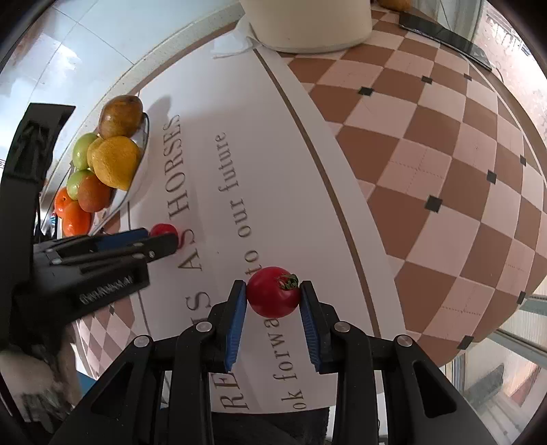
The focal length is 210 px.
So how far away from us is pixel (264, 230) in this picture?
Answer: 6.4 inches
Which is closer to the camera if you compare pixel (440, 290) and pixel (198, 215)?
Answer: pixel (440, 290)
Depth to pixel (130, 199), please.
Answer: 8.2 inches
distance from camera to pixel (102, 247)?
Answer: 5.3 inches
